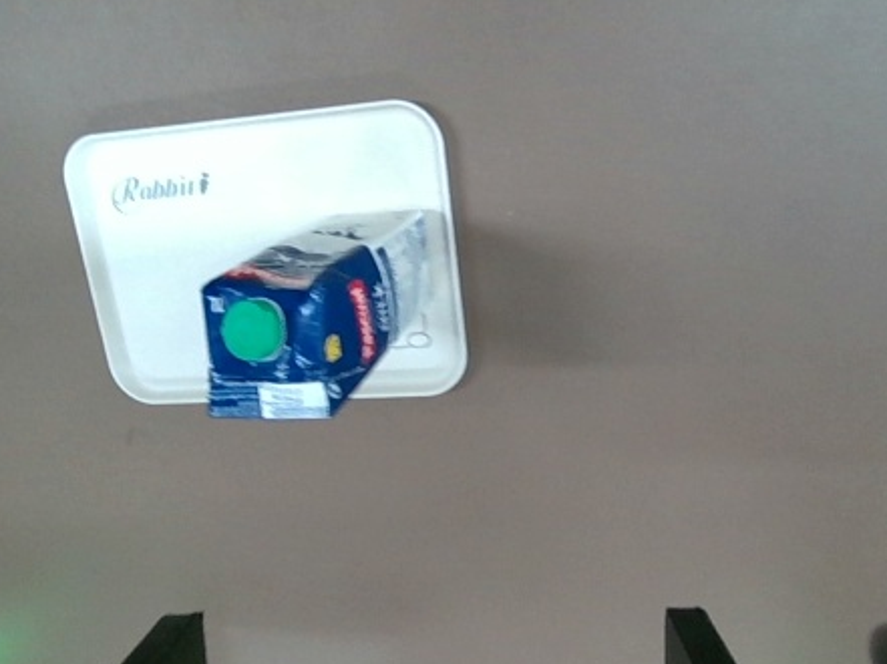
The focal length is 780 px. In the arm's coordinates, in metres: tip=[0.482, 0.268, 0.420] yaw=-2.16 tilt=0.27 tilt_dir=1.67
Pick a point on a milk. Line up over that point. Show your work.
Milk: pixel (298, 337)
Spot straight below the gripper: (588, 259)
Gap right in the image ≈ -0.129 m
Gap up in the image ≈ -0.005 m
Image right, in the arm's axes = (cos(yaw), sin(yaw)) = (cos(-2.16), sin(-2.16)) = (-0.556, -0.831)
Image up, in the arm's axes = (-sin(yaw), cos(yaw)) = (0.831, -0.556)
Move = gap right × image right + gap up × image up = -0.129 × (-0.556, -0.831) + (-0.005) × (0.831, -0.556) = (0.068, 0.110) m
Goal = tip + move = (0.482, 0.268) + (0.068, 0.110) = (0.550, 0.378) m
Length of the move = √(0.068² + 0.110²) = 0.129 m
Lined up before the move (within 0.02 m)? 0.129 ≥ 0.02, so no
